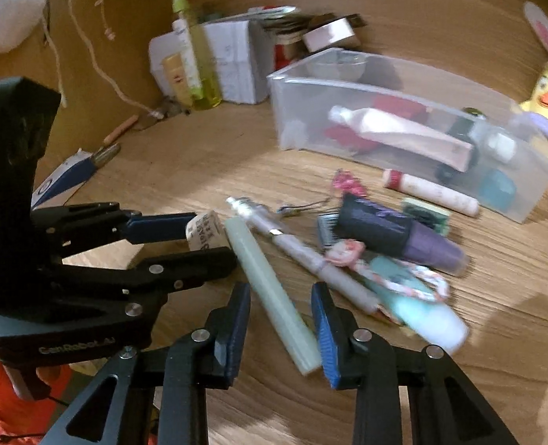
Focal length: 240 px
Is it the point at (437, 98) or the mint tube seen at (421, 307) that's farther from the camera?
The point at (437, 98)
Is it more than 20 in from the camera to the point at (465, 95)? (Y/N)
N
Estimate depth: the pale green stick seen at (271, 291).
4.7 in
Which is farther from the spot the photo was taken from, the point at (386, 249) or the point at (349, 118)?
The point at (349, 118)
